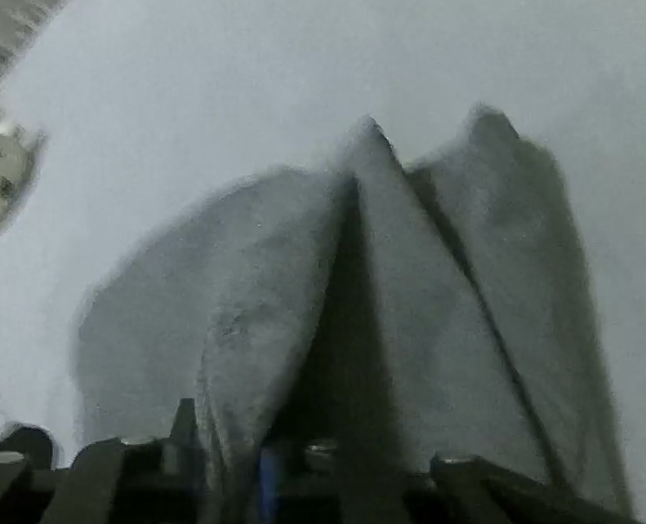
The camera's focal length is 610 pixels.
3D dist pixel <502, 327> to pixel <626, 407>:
0.04 m
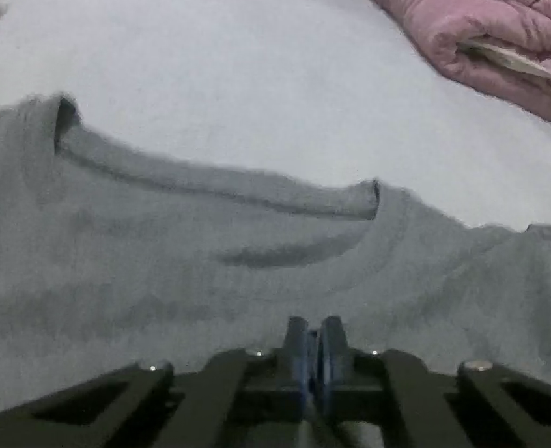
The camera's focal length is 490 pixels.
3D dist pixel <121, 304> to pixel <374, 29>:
0.62 m
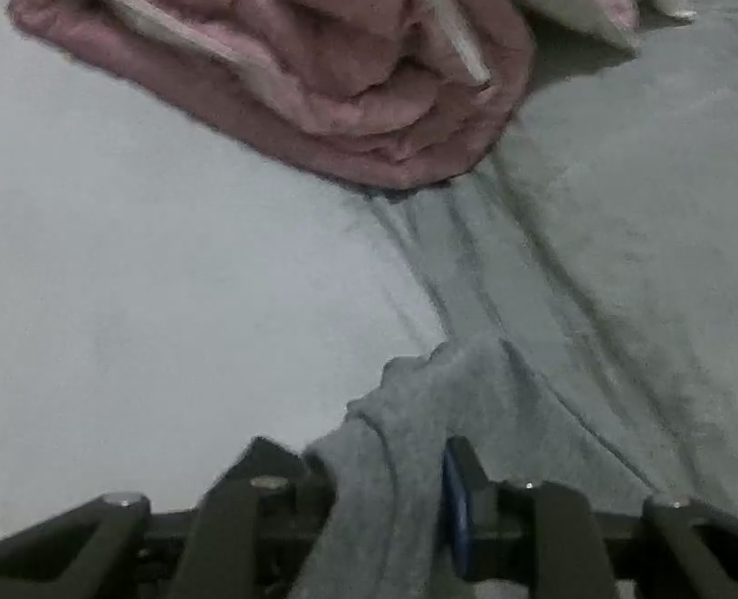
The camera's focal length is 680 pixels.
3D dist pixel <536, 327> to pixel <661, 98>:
0.28 m
